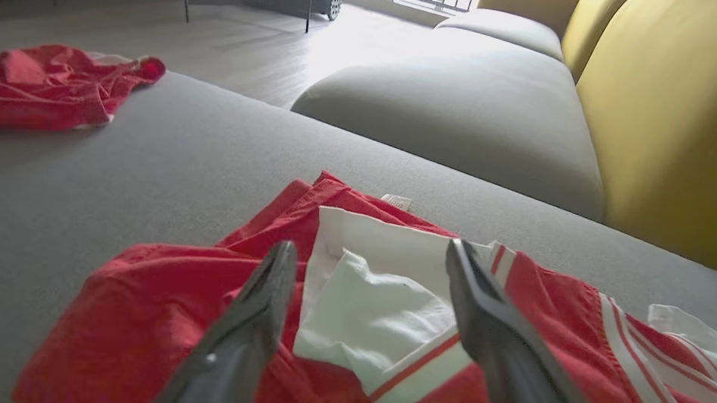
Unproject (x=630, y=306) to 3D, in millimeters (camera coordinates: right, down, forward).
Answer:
(216, 84, 296)

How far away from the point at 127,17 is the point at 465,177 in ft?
7.587

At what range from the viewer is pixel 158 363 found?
187mm

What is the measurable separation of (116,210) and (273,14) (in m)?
2.725

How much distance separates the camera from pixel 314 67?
1.837 meters

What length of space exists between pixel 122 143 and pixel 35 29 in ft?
6.383

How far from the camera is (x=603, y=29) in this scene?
1.318 metres

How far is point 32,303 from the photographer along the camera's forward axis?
214 mm

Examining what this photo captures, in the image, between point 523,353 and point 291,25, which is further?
point 291,25

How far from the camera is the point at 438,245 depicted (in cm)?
22.2

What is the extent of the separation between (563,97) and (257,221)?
2.852 feet

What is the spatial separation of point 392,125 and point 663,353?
47.9cm

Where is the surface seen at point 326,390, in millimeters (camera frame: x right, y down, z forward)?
(-14, 87, 176)

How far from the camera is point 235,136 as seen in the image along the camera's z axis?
394mm

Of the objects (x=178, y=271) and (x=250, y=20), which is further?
(x=250, y=20)

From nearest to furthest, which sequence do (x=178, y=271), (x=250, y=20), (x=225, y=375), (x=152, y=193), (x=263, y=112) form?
(x=225, y=375), (x=178, y=271), (x=152, y=193), (x=263, y=112), (x=250, y=20)

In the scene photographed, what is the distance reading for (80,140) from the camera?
34.2 centimetres

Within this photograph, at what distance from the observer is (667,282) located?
1.103 feet

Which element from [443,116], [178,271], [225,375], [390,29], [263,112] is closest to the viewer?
[225,375]

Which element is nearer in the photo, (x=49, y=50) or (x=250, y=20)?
(x=49, y=50)

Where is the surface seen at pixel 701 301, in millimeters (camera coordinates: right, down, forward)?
(305, 90, 325)

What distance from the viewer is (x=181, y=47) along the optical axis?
176.1 centimetres

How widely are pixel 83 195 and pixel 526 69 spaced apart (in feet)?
3.491
